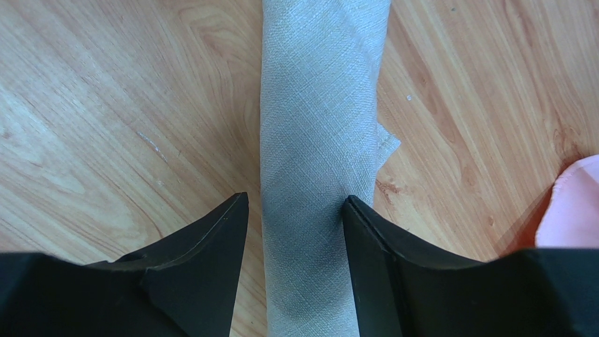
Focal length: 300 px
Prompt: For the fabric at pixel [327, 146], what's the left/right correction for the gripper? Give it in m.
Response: right 0.015 metres

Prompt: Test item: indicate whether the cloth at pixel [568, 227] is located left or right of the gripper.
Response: right

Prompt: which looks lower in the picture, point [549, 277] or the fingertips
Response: point [549, 277]

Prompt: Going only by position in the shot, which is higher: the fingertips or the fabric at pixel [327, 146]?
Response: the fabric at pixel [327, 146]

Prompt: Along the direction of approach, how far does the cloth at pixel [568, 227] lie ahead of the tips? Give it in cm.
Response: 4.0 centimetres

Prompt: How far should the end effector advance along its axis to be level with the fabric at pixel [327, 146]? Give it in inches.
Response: 0.5 inches

